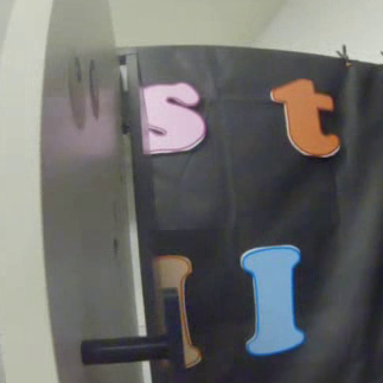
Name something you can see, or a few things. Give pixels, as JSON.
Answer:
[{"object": "black bar handle", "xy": [170, 373]}]

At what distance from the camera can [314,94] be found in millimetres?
1121

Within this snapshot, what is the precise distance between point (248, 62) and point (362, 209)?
59.5cm

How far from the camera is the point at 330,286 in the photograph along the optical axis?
0.988m

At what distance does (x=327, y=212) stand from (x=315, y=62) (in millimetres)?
572

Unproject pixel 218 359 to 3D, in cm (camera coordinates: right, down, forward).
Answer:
(7.2, 48.2, 89.1)

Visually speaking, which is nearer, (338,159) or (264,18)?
(338,159)

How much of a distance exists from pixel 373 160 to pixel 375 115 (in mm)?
186

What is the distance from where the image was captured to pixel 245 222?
988mm

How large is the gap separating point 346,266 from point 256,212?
1.011 feet

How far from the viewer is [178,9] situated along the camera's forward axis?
2.158 meters

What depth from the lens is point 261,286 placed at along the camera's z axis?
95.2cm

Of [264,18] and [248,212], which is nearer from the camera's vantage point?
[248,212]

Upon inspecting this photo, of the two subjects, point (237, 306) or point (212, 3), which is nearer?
point (237, 306)

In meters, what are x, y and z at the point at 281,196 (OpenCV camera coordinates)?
(0.238, 0.008, 1.023)

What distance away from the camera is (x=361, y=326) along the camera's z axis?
95.1cm

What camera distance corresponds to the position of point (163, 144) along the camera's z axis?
3.294 feet

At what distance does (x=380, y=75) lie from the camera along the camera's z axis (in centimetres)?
120.1
